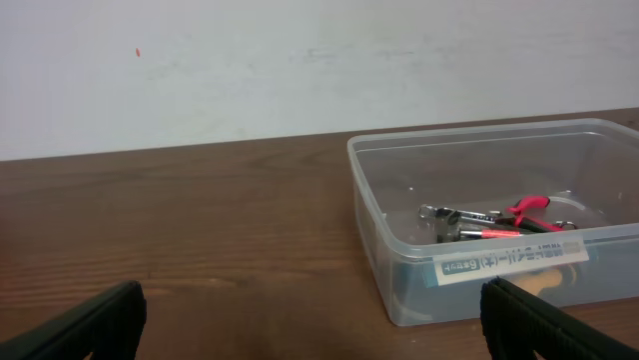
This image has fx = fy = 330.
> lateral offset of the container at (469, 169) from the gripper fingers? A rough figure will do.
Right: 7 in.
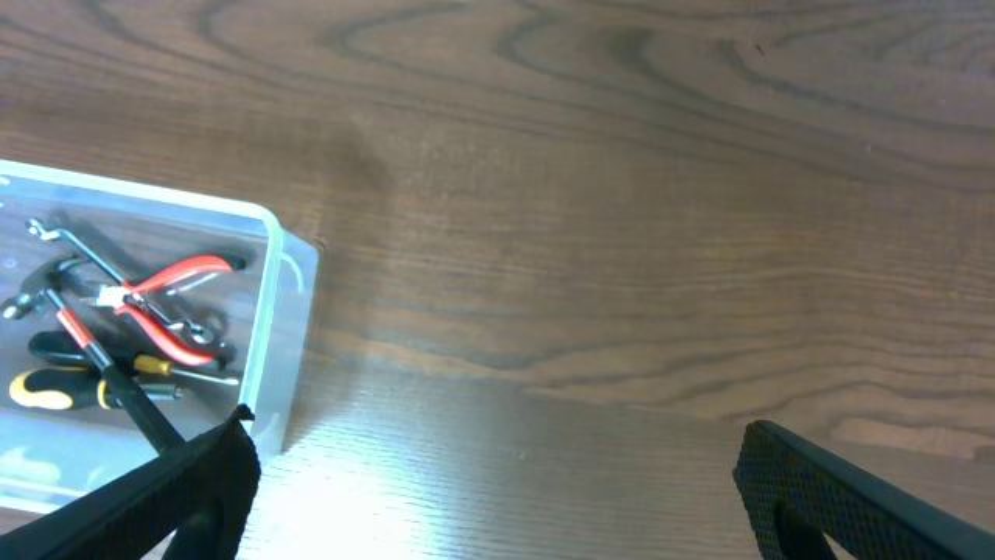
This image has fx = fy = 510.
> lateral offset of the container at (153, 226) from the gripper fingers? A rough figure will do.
Left: 10 in.
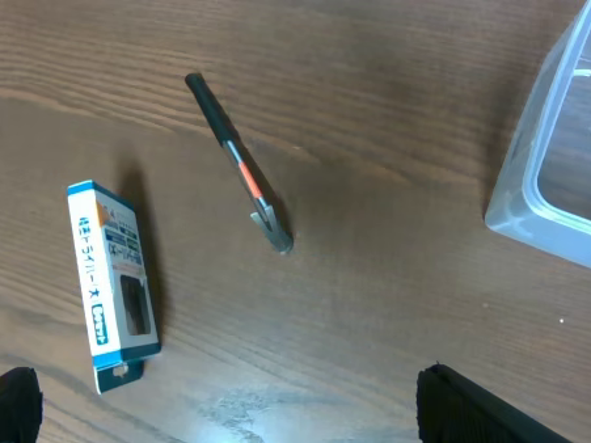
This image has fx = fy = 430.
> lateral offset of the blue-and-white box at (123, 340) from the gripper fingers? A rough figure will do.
Left: 3 in.
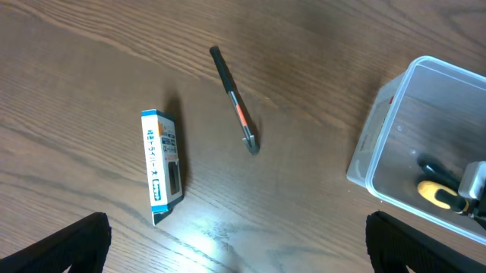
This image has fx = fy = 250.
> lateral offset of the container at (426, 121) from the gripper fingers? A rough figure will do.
Right: 12 in.
